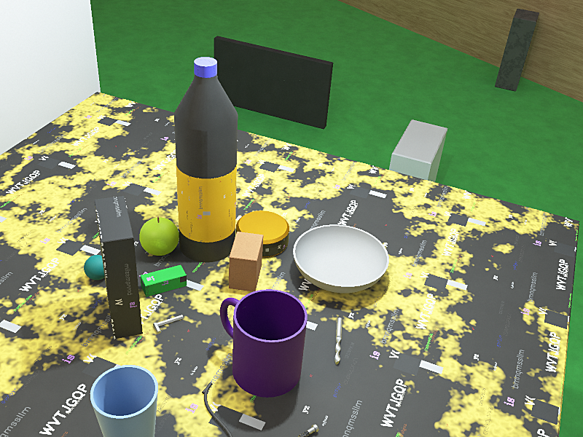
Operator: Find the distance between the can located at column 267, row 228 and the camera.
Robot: 105.3 cm.
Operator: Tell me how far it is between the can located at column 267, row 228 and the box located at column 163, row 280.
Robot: 18.8 cm.
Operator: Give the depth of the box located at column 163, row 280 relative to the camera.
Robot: 95.9 cm.
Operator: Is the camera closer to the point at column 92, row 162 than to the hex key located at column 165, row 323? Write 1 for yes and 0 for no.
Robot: 0
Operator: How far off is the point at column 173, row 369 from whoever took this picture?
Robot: 86.0 cm.
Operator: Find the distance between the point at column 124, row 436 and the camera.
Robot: 69.9 cm.
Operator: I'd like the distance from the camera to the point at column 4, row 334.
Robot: 88.8 cm.
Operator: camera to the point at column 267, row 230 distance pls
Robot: 104.9 cm.
